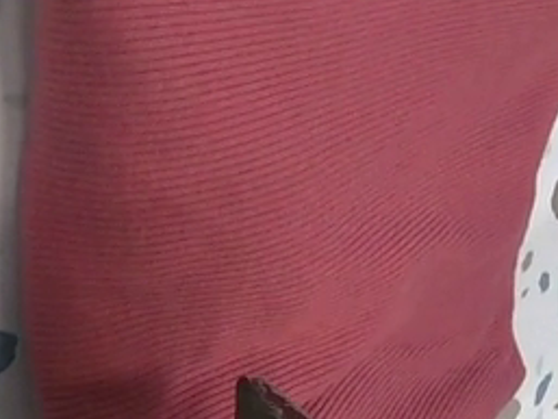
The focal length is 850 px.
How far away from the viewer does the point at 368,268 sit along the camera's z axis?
0.657 ft

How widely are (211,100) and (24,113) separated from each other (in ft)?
0.112

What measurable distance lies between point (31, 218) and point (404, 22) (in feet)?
0.313

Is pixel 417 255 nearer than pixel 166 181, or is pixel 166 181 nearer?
pixel 166 181

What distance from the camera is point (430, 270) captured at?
22.9 centimetres

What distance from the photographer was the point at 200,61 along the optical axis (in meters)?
0.144

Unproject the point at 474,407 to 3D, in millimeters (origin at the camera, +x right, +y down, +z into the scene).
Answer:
(57, 59, 260)

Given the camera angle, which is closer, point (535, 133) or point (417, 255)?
point (417, 255)

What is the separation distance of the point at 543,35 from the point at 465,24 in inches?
1.66

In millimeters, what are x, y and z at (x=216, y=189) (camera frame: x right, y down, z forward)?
(-12, -3, 152)

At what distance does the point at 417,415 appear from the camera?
23.9 cm

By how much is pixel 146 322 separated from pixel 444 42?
103 millimetres

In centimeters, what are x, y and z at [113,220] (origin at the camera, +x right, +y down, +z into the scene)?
(-2.8, 0.2, 14.2)

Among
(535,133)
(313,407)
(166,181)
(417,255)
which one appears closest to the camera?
(166,181)

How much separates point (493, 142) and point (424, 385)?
6.9 centimetres

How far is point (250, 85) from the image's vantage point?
0.155 metres

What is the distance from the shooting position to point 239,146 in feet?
0.506

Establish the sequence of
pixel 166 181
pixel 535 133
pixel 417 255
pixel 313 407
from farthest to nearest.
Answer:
pixel 535 133 > pixel 417 255 > pixel 313 407 > pixel 166 181

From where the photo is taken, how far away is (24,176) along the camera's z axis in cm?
14.5

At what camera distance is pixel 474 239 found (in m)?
0.249

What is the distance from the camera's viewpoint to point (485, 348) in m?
0.270

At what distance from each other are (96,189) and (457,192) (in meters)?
0.122

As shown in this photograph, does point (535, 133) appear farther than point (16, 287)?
Yes
